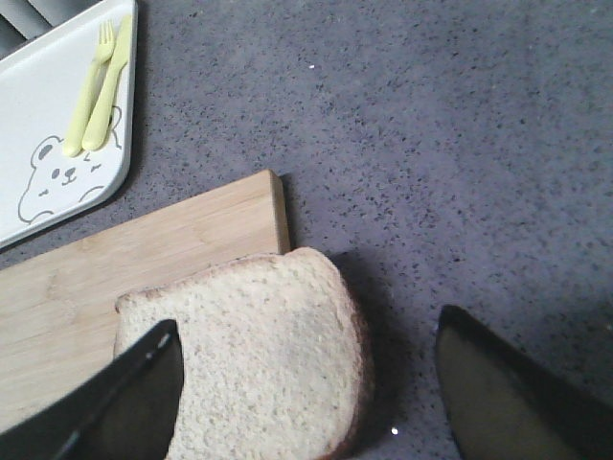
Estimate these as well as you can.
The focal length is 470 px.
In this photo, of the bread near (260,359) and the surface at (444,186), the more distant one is the surface at (444,186).
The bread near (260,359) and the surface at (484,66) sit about 213 millimeters from each other.
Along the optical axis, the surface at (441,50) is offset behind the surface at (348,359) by 101 millimeters.
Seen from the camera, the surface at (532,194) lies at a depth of 237 millimeters.
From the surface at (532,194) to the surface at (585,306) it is 60 millimeters.
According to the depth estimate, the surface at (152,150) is 377 millimeters from the camera.
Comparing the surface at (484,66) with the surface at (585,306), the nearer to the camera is the surface at (585,306).
